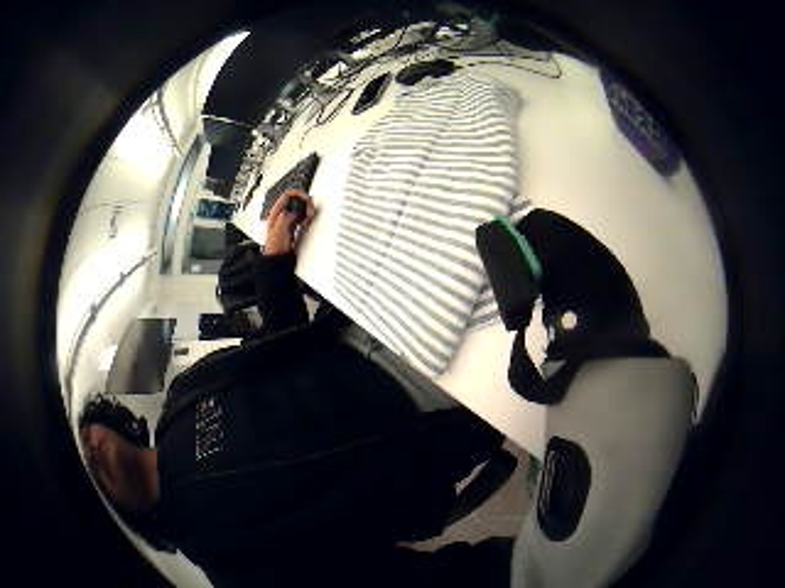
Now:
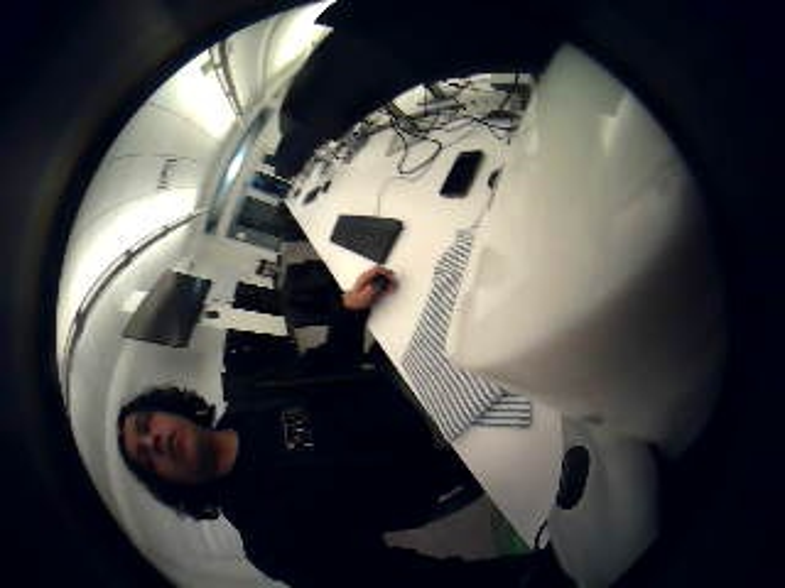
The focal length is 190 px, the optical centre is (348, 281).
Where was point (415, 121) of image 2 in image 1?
[331, 86]
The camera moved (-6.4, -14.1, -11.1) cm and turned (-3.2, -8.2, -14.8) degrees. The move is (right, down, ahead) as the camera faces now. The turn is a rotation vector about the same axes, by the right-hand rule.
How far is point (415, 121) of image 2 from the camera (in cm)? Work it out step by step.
Match in image 1: (331, 86)
Lens distortion: too large to triangulate
Depth by eye ≈ 54.1 cm
